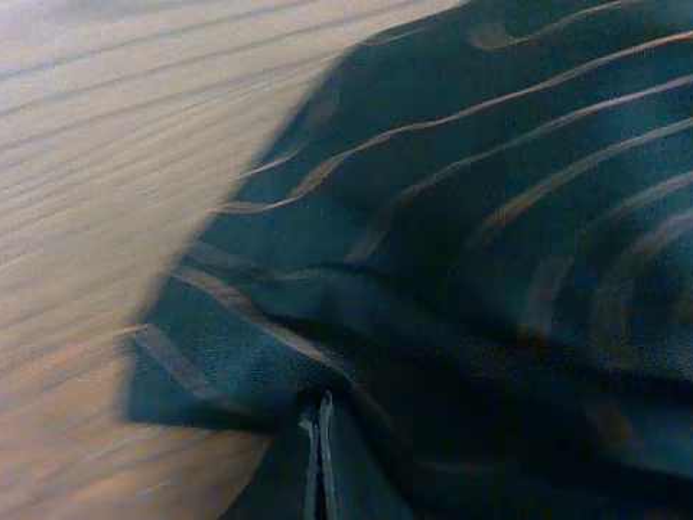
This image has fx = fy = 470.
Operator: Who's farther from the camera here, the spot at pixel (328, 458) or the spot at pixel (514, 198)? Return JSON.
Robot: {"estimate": "spot at pixel (514, 198)"}
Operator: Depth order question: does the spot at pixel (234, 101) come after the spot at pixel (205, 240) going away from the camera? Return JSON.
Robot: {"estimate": true}
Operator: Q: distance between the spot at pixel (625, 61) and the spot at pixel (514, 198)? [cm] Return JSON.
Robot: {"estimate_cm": 5.7}
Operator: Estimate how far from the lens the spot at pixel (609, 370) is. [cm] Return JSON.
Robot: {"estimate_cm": 10.0}
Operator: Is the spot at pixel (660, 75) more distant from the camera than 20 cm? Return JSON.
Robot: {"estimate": false}
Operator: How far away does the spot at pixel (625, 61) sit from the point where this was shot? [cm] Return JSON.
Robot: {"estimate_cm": 13.5}
